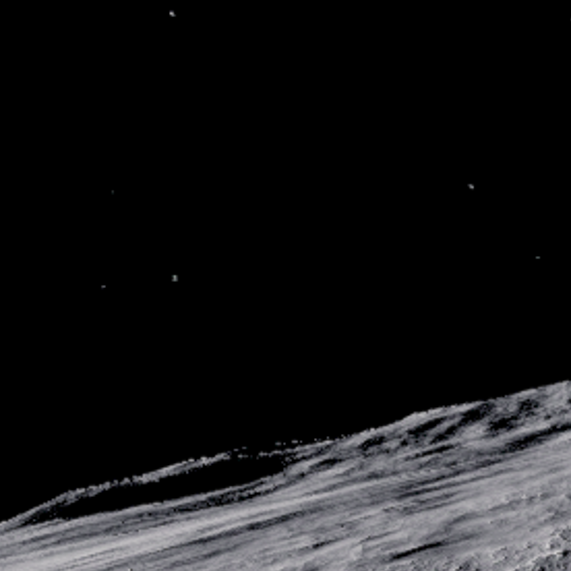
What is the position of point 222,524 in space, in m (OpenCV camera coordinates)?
(-2.04, 8.02, 20.90)

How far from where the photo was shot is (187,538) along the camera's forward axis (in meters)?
17.8

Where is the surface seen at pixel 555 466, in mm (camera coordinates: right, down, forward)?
(5649, 3859, 12814)

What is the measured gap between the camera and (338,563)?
7.04m

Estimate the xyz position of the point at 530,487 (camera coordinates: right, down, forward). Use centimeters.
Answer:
(402, 336, 1002)

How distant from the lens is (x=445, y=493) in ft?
41.4

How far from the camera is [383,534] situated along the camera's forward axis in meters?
8.56

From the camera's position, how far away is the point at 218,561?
10169 millimetres

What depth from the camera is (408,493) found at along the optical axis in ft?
49.5

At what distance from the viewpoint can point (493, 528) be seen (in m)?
6.88

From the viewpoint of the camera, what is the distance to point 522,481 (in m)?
11.3

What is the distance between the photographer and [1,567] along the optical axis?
25.5 m
